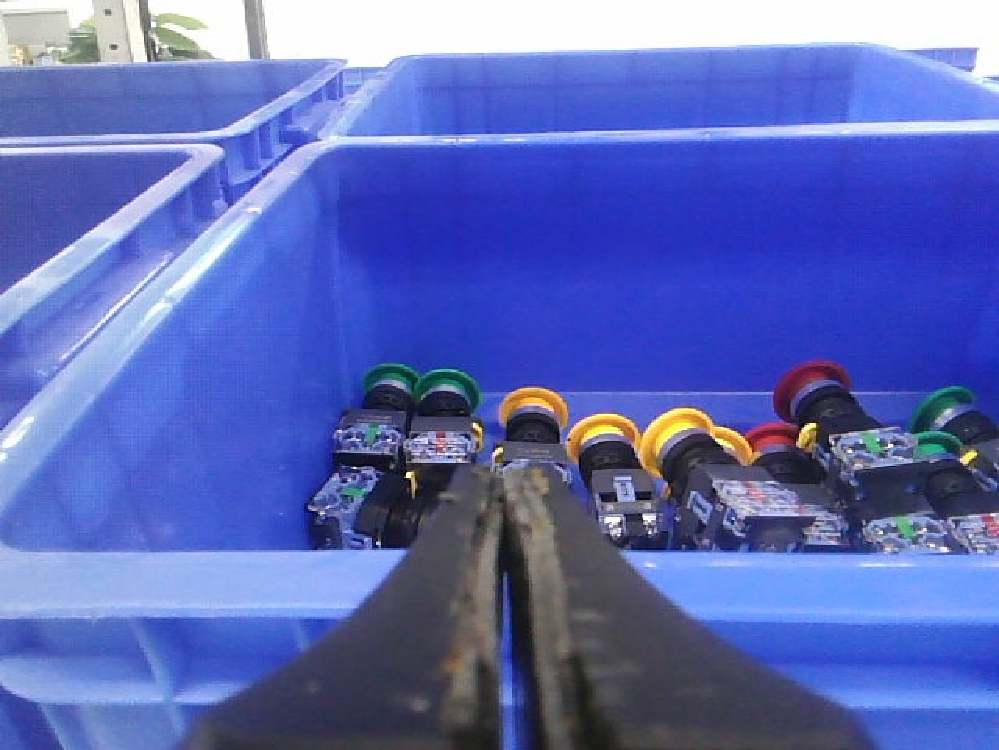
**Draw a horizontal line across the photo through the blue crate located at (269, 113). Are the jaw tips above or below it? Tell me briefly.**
The jaw tips appear below the blue crate located at (269, 113) in the photo.

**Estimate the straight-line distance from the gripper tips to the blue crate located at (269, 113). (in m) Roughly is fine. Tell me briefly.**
Looks like 0.44 m.

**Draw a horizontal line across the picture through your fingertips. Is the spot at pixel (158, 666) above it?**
No.

